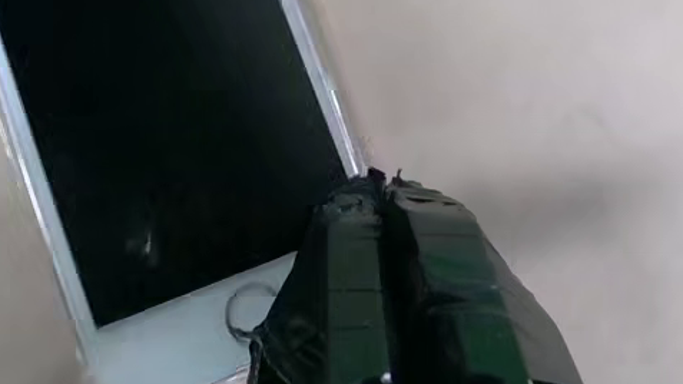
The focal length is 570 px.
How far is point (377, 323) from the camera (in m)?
0.06
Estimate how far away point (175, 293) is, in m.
0.09
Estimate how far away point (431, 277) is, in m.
0.06
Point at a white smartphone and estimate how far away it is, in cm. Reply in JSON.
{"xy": [179, 138], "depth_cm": 9.8}
